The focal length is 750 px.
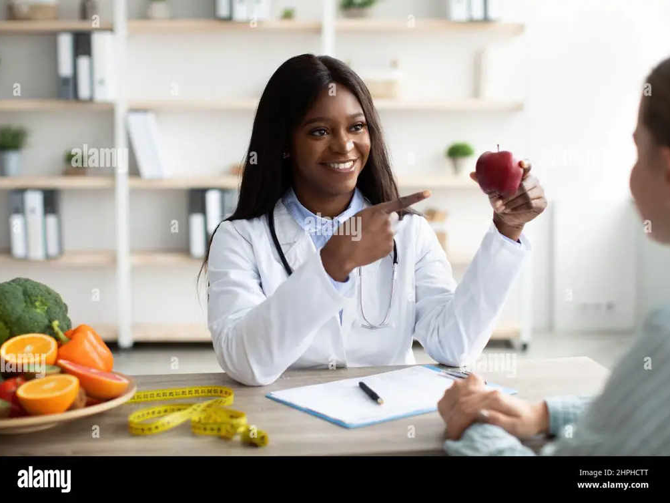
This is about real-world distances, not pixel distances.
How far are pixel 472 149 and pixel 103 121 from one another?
6.82 ft

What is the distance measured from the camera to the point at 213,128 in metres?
4.25

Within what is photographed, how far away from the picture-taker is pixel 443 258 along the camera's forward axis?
5.88 ft

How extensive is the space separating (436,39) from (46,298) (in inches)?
134

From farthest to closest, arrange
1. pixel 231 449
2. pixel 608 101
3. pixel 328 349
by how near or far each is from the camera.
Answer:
pixel 608 101 > pixel 328 349 > pixel 231 449

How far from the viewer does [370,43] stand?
4208mm

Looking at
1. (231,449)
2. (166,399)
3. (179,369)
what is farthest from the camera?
(179,369)

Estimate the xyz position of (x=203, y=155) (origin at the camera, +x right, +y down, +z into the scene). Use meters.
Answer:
(-0.75, -0.54, 4.27)

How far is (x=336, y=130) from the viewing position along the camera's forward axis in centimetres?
166

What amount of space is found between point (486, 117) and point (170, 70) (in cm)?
181

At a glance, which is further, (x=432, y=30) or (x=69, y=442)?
(x=432, y=30)

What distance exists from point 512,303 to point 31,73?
2995mm

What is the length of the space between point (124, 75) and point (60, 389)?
3323mm

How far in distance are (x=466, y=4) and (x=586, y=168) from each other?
48.3 inches

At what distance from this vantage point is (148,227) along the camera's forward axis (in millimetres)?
4275

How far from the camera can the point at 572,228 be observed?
14.6 ft

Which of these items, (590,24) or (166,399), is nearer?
(166,399)

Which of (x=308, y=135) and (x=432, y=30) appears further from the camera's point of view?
(x=432, y=30)

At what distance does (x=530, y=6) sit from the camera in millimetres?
4241

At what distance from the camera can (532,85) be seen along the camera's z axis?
4.41 m

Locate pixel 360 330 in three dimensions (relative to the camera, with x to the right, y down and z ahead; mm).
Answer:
(55, 174, 1652)

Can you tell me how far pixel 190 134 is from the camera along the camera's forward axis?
168 inches

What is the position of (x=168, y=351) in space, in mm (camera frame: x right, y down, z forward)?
(-916, 547, 4119)
